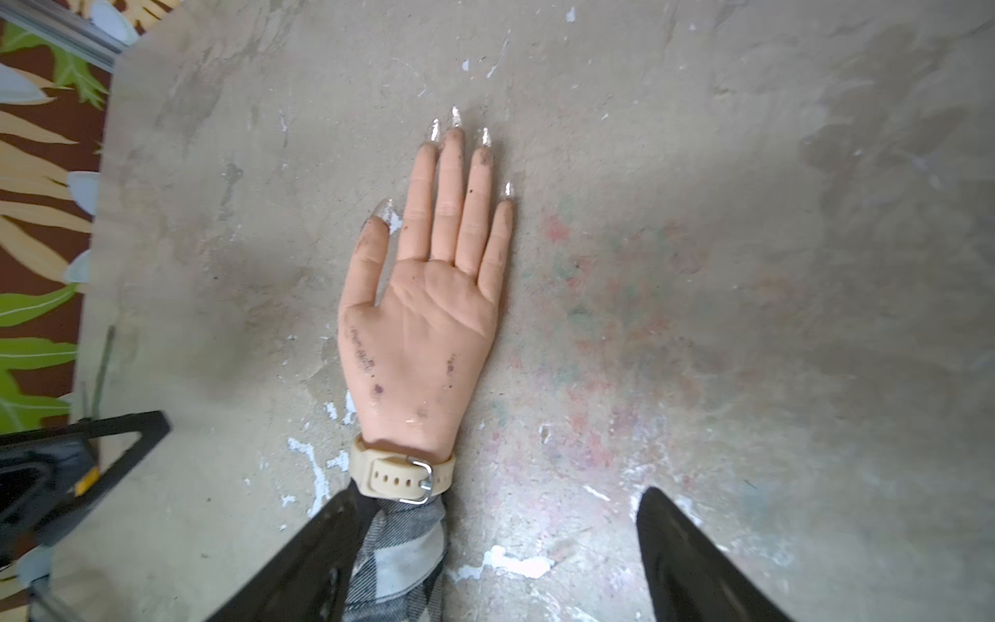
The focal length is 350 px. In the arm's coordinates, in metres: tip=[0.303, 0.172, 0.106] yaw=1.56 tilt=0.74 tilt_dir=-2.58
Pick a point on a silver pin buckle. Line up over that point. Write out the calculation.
Silver pin buckle: at (425, 483)
Going straight down, the gripper lands at: (580, 441)
Error right in the image ~ -0.067 m
Error up in the image ~ -0.018 m
Image right, in the arm's axes = (cos(yaw), sin(yaw)) = (cos(1.56), sin(1.56)) = (0.011, 1.000)
Image up, in the arm's axes = (-sin(yaw), cos(yaw)) = (-1.000, 0.011)
Move = error right * image right + error up * image up = -0.067 * (0.011, 1.000) + (-0.018) * (-1.000, 0.011) = (0.017, -0.067) m
New position = tip + move = (0.303, 0.172) + (0.017, -0.067) = (0.320, 0.105) m
Distance to move = sqrt(0.017**2 + (-0.067)**2) = 0.069 m
Already lined up (within 0.02 m)? 0.069 >= 0.02, so no
